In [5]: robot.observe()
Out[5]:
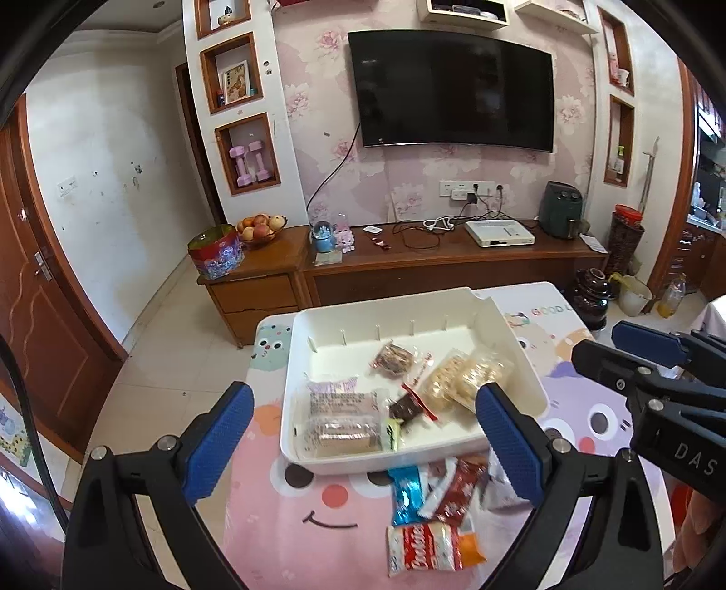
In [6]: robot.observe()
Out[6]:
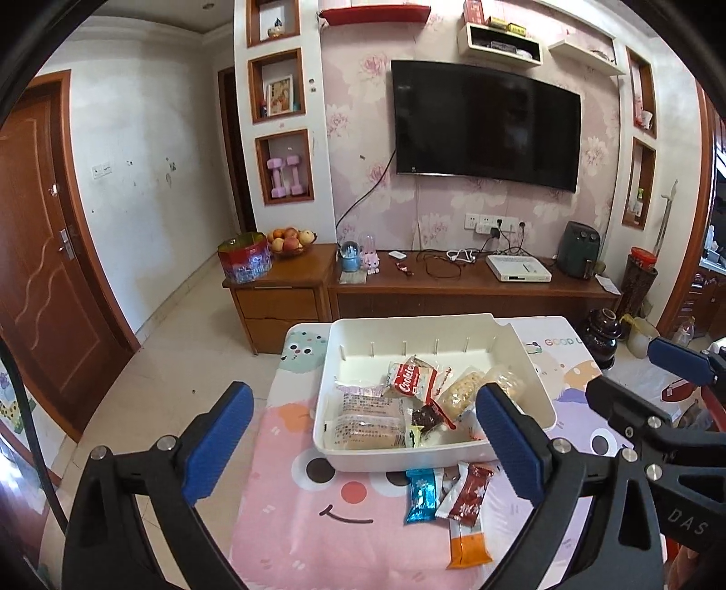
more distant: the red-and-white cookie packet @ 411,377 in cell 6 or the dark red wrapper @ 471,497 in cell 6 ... The red-and-white cookie packet.
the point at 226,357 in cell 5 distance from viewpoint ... 53 in.
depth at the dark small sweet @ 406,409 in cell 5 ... 14 in.
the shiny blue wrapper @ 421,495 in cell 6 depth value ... 11 in.
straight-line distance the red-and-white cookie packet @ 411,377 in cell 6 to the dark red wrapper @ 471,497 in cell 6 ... 8 in.
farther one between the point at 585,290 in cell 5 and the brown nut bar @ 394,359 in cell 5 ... The point at 585,290 in cell 5.
